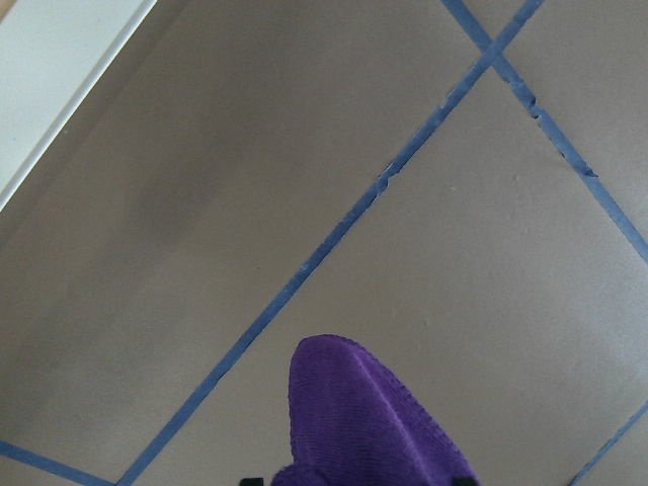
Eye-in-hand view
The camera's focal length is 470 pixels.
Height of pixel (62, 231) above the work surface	0.00 m
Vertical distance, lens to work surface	0.29 m
